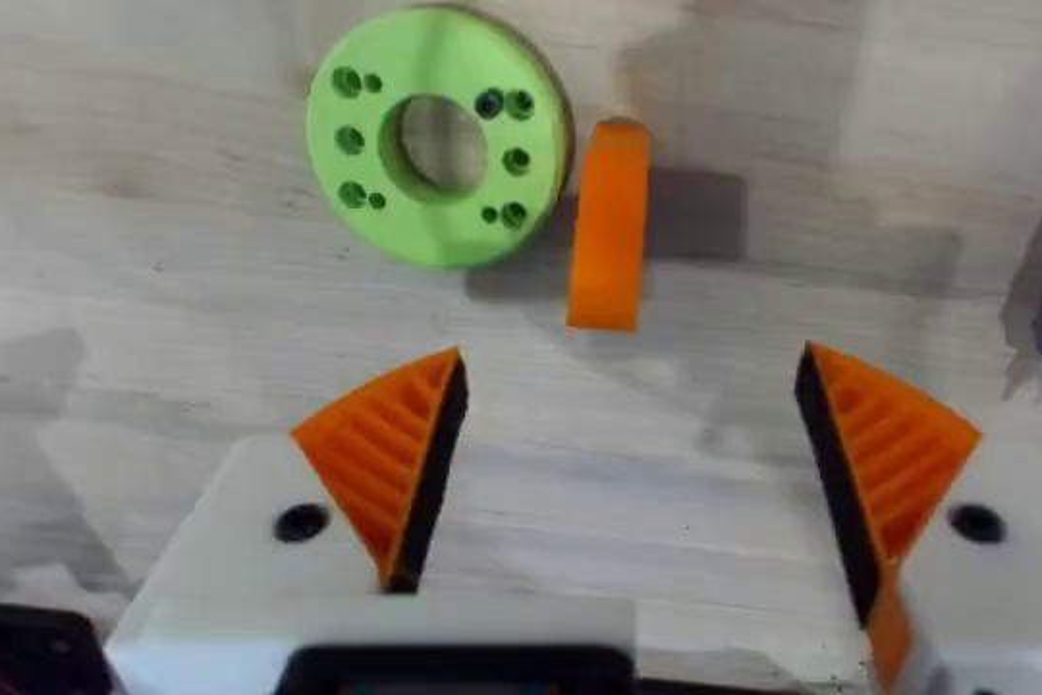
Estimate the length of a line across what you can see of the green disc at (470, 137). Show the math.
True size ≈ 8.9 cm
Edge pixels: (307, 137), (568, 137)
Size in pixels = 568 - 307 = 261 px
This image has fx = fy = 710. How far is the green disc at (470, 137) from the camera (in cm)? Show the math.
Depth = focal length × true size / size in pixels = 710 × 8.9 / 261 = 24.2 cm
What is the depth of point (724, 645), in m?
0.377
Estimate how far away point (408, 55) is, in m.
0.228
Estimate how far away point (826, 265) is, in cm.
27.7
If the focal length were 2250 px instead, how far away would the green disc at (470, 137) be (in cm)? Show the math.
Depth = focal length × true size / size in pixels = 2250 × 8.9 / 261 = 76.7 cm
